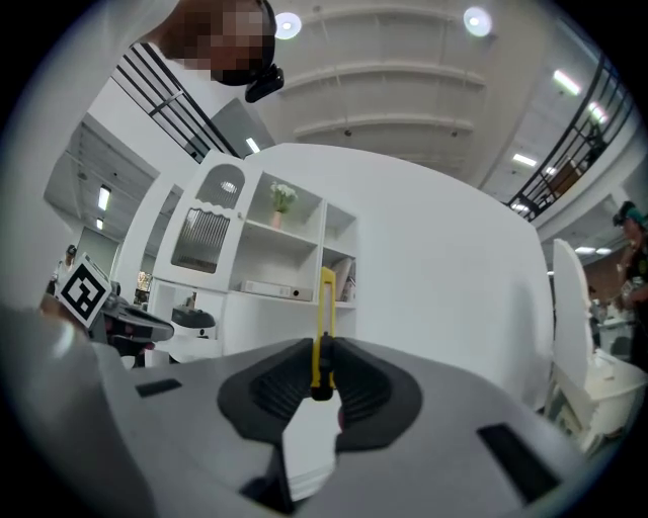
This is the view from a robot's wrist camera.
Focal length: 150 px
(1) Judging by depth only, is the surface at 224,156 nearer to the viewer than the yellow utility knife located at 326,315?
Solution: No.
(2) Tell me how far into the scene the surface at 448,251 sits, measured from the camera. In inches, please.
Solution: 36.8 inches.
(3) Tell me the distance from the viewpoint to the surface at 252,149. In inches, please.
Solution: 143.0 inches.
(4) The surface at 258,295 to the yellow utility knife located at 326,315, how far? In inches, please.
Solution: 22.3 inches.
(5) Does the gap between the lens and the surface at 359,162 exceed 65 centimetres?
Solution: Yes.
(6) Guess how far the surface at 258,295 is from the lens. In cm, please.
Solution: 60.3 centimetres.
